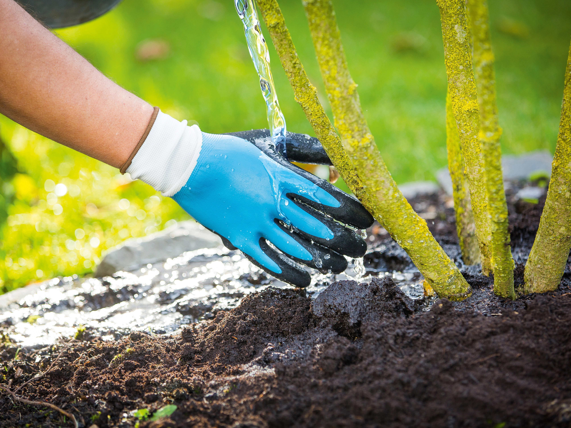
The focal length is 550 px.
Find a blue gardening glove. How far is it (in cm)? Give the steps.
Pixel: (255, 196)
Opposite edges: (145, 140), (363, 253)
Span in the image = sqrt((363 - 145)^2 + (253 - 140)^2) = 246 px
Real span ≈ 22.3 cm
Depth = focal length * real span / span in the image = 550 * 22.3 / 246 = 49.9 cm
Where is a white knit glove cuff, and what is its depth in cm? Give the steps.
Pixel: (167, 154)
Opposite edges: (151, 185), (185, 120)
Span in the image = sqrt((185 - 151)^2 + (185 - 120)^2) = 73 px
Real span ≈ 6.7 cm
Depth = focal length * real span / span in the image = 550 * 6.7 / 73 = 50.5 cm
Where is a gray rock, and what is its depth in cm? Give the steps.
Pixel: (157, 247)
Opposite edges: (97, 267), (217, 235)
Span in the image = sqrt((217 - 97)^2 + (267 - 235)^2) = 124 px
Real span ≈ 15.3 cm
Depth = focal length * real span / span in the image = 550 * 15.3 / 124 = 67.9 cm
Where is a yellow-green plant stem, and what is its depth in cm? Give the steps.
Pixel: (459, 190)
Opposite edges: (447, 91), (471, 263)
Span in the image = sqrt((471 - 447)^2 + (263 - 91)^2) = 174 px
Real span ≈ 16.0 cm
Depth = focal length * real span / span in the image = 550 * 16.0 / 174 = 50.6 cm
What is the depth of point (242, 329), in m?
0.45
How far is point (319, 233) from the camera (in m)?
0.48
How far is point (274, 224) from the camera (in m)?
0.50
